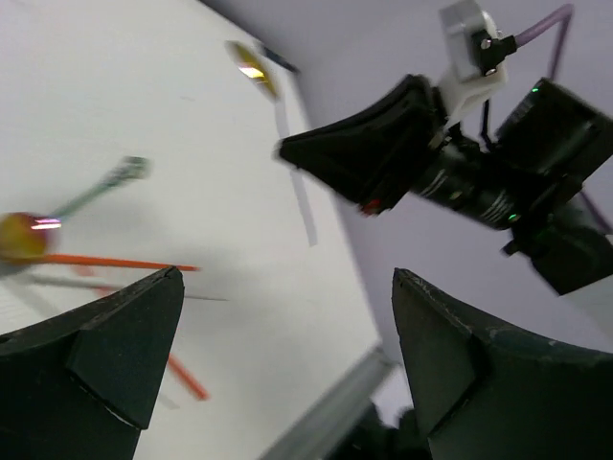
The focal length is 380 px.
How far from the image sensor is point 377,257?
88.2 centimetres

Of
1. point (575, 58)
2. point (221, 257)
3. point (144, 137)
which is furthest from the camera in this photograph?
point (575, 58)

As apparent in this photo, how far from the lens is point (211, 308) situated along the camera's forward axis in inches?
17.50

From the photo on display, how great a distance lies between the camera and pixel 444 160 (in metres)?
0.29

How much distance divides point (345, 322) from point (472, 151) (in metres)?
0.47

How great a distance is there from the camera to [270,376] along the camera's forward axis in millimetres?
492

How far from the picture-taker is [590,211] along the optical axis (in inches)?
12.30

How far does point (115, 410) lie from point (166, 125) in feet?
1.44

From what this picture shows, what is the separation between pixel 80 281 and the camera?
32.8 centimetres

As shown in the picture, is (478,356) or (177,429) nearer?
(478,356)

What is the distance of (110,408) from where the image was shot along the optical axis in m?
0.09

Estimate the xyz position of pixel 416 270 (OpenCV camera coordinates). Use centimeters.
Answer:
(26.1, 8.3, 84.0)

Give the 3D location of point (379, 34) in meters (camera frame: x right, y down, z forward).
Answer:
(0.187, -0.463, 0.865)

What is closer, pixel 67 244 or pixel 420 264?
pixel 67 244

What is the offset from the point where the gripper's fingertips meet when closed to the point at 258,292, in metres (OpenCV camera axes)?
(-0.052, 0.065, 0.374)

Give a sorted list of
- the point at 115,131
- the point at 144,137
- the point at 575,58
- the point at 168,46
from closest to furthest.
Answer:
the point at 115,131, the point at 144,137, the point at 168,46, the point at 575,58

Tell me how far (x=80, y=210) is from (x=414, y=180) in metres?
0.30

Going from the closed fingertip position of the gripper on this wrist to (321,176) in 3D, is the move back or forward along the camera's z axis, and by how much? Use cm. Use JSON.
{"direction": "forward", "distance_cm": 17.8}

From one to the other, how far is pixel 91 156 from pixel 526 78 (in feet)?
2.52

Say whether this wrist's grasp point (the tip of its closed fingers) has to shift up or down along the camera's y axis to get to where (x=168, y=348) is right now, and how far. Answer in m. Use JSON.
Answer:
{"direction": "down", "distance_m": 0.024}

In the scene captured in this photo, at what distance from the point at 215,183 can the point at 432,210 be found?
1.653 ft

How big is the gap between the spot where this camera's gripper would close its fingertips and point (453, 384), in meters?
0.08

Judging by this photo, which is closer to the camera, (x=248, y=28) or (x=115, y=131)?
(x=115, y=131)

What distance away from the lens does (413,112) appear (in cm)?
26.9

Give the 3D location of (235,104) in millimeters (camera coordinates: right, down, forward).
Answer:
(-107, -215, 628)

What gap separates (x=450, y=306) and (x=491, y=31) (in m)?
0.21

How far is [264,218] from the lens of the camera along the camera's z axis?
59.4 centimetres
